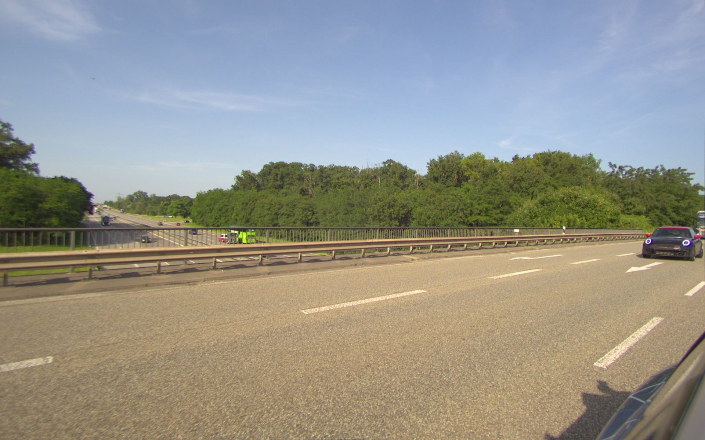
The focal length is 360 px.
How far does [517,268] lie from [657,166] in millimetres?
65485

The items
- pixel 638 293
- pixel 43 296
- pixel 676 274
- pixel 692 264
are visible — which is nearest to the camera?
pixel 43 296

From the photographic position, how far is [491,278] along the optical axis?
30.5 ft

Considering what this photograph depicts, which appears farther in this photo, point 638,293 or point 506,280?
point 506,280

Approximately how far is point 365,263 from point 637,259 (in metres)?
11.5

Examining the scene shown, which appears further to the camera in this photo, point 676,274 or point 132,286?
point 676,274

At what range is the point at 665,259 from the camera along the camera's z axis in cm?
1474

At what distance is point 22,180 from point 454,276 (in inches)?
3787

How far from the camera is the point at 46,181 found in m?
71.1

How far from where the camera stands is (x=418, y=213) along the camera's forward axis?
59.6m

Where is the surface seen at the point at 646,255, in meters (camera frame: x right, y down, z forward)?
(13.86, 1.77, 16.94)

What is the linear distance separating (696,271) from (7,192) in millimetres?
86823

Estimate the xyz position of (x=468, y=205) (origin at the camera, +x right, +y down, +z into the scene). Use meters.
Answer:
(18.90, -1.49, 57.05)

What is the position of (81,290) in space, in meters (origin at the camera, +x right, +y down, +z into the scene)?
(-5.16, 1.40, 7.07)

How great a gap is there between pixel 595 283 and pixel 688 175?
230 feet

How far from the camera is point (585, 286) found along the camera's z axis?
8169mm

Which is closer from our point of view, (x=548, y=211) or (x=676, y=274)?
(x=676, y=274)

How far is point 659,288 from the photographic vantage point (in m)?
8.13

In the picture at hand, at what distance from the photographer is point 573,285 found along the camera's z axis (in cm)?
832

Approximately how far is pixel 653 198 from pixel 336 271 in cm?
6339

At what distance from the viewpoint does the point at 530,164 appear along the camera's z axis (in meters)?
69.5

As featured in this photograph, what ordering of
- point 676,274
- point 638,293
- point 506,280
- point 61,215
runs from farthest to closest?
point 61,215 > point 676,274 > point 506,280 > point 638,293

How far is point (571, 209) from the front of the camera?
4282cm
